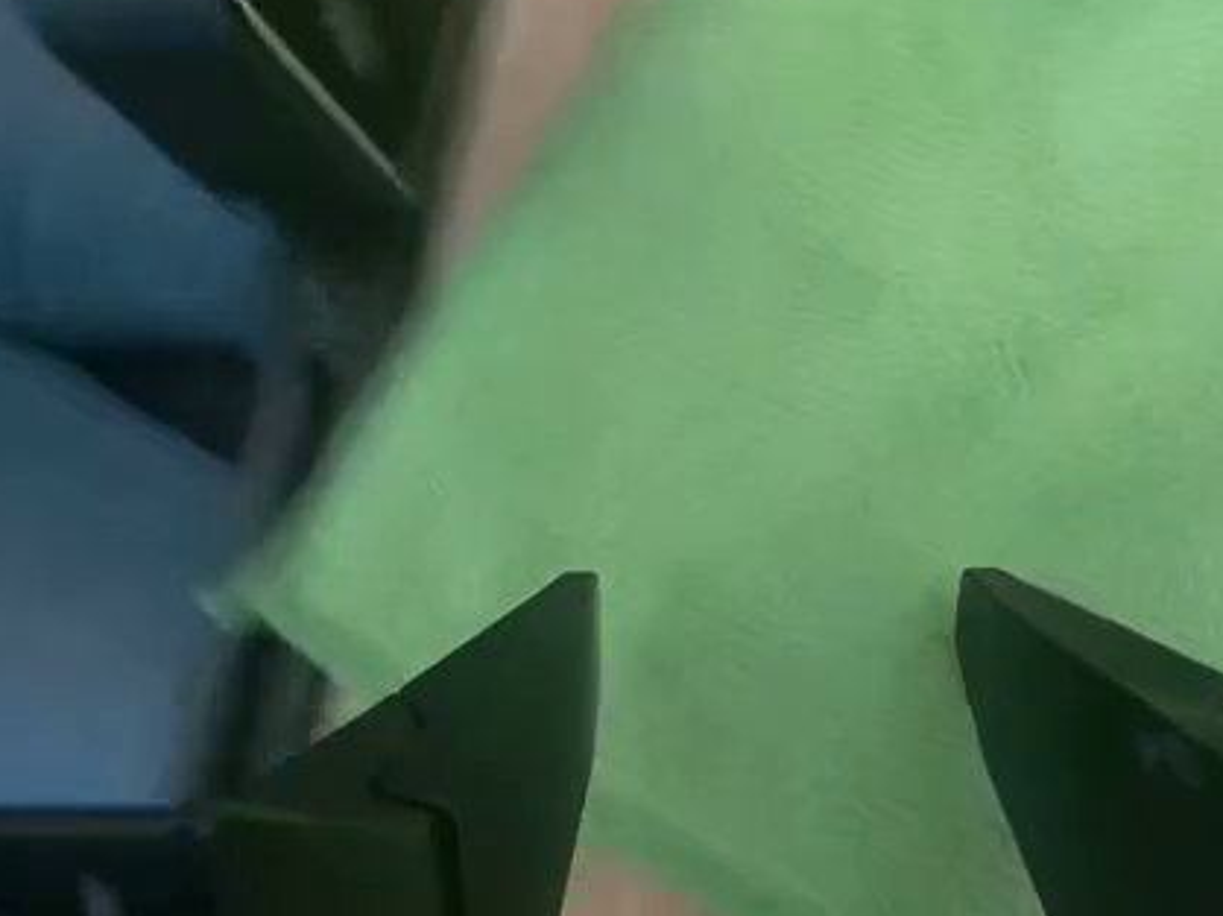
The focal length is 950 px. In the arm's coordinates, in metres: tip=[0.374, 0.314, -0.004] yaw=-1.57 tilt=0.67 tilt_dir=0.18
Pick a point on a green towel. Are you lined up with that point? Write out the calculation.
Green towel: pixel (1051, 256)
Spot straight below the gripper: (784, 611)
Error right in the picture ≈ 0.037 m
Error up in the picture ≈ 0.047 m
Picture right, in the arm's axes = (cos(yaw), sin(yaw)) = (cos(-1.57), sin(-1.57)) = (0.001, -1.000)
Picture up, in the arm's axes = (-sin(yaw), cos(yaw)) = (1.000, 0.001)
Move = error right * picture right + error up * picture up = 0.037 * (0.001, -1.000) + 0.047 * (1.000, 0.001) = (0.047, -0.037) m
New position = tip + move = (0.374, 0.314) + (0.047, -0.037) = (0.421, 0.277) m
Distance to move = sqrt(0.047^2 + (-0.037)^2) = 0.060 m
Lined up (within 0.02 m)? 0.060 >= 0.02, so no
